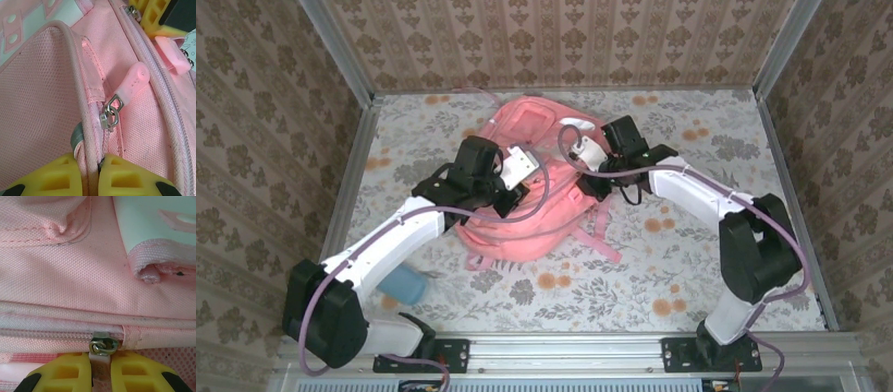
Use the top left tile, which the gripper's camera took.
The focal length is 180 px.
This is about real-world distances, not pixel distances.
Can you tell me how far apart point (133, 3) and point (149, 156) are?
0.418 ft

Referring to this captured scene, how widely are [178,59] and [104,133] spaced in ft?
0.29

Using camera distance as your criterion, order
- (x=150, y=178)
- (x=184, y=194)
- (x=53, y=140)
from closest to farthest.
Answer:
(x=150, y=178), (x=184, y=194), (x=53, y=140)

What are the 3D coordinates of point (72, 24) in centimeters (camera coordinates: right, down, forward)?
(-2.2, -6.2, 15.2)

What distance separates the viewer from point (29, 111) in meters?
0.12

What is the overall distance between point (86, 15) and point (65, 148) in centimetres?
10.7

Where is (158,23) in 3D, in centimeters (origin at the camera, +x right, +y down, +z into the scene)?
(4.6, -5.6, 13.9)

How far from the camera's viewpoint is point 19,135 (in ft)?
0.41

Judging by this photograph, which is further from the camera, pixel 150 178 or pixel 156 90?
pixel 156 90

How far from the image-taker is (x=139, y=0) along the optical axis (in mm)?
153

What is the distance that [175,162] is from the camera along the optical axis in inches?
3.60

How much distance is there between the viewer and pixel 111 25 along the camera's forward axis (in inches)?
5.41

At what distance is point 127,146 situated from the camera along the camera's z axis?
0.330 ft

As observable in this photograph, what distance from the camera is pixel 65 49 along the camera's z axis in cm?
10.6

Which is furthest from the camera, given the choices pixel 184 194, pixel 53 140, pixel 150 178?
pixel 53 140

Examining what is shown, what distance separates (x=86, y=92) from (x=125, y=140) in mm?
36

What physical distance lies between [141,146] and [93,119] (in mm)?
34

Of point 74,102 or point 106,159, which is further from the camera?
point 74,102

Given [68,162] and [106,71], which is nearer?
[68,162]

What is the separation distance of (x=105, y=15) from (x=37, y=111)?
3.58 inches

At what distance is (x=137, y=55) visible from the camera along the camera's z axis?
0.12 metres

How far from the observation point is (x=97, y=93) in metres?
0.09

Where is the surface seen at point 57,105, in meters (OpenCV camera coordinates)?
(-0.025, 0.005, 0.113)
